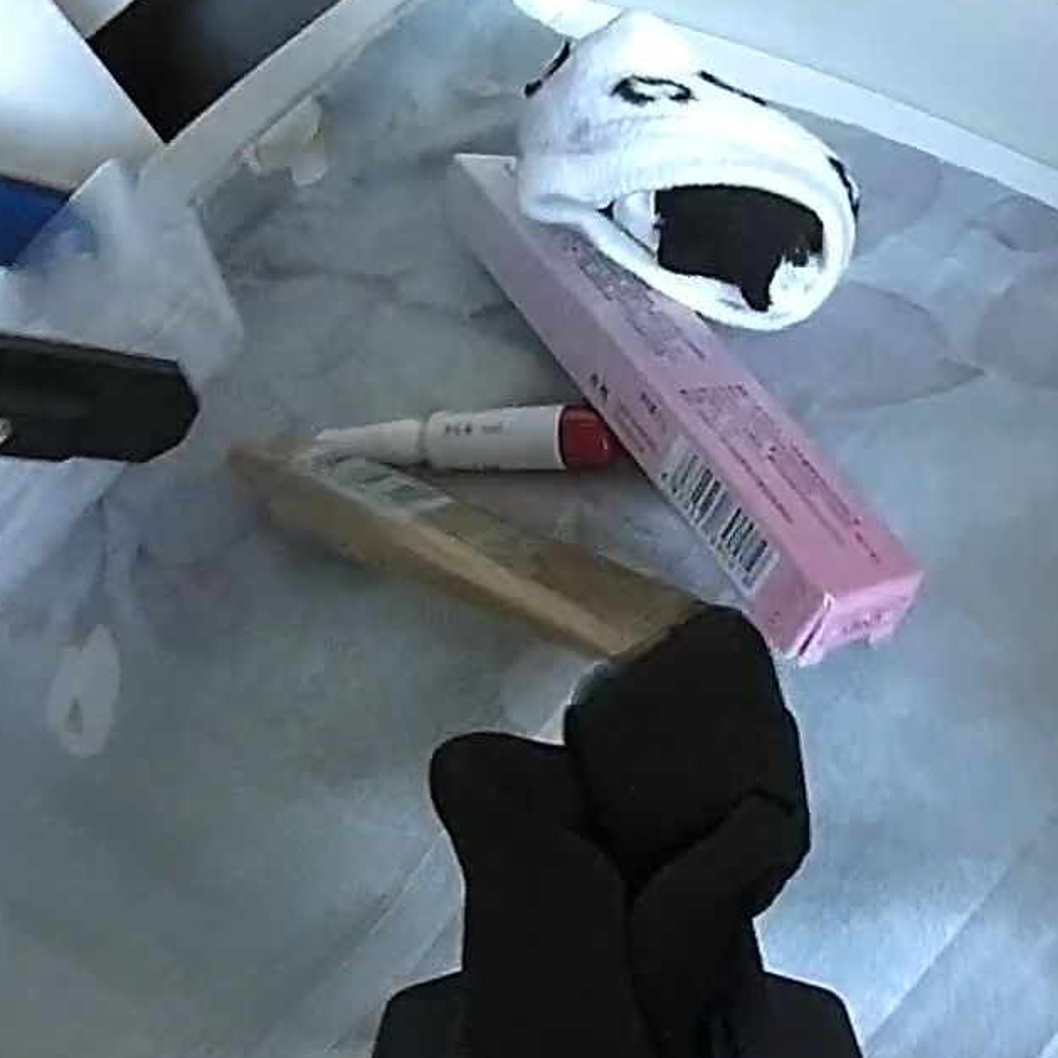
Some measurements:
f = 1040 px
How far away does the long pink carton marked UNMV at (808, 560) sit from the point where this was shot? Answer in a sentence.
Seen from the camera, the long pink carton marked UNMV at (808, 560) lies at a depth of 148mm.
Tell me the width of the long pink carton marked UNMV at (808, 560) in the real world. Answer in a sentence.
The estimated width of the long pink carton marked UNMV at (808, 560) is 24mm.
